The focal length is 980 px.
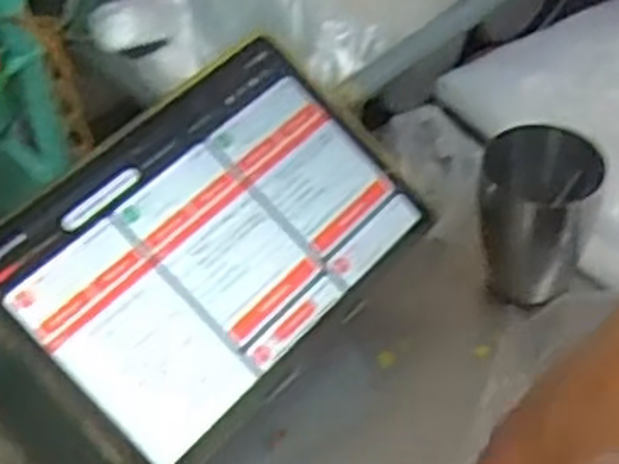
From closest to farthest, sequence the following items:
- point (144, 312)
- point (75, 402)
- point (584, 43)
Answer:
1. point (75, 402)
2. point (144, 312)
3. point (584, 43)

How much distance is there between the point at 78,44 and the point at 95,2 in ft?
0.148

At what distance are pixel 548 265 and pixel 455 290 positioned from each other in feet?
0.233

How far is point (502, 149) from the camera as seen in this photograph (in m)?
0.625

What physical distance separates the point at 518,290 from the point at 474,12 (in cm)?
23.1

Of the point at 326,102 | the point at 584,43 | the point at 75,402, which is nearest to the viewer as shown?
the point at 75,402

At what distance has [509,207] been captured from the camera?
626mm

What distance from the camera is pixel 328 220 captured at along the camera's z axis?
0.608m

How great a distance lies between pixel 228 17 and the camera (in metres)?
0.745

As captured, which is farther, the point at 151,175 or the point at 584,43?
the point at 584,43

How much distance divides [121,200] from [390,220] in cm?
16.9

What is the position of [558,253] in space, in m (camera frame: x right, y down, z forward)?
(0.158, 0.013, 0.622)

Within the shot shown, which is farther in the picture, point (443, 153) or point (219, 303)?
point (443, 153)

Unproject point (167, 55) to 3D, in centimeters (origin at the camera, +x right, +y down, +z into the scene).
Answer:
(-10.9, -13.5, 75.0)

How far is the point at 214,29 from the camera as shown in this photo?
747 mm

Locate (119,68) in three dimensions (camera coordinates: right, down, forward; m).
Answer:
(-0.140, -0.120, 0.724)

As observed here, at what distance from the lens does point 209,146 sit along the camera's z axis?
0.597m

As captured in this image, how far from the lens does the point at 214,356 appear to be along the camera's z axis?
1.846 feet

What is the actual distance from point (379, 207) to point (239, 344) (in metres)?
0.132

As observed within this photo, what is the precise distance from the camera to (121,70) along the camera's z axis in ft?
2.377

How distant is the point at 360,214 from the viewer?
61.5 centimetres

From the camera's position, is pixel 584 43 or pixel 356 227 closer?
pixel 356 227

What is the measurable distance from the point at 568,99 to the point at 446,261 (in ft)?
0.575
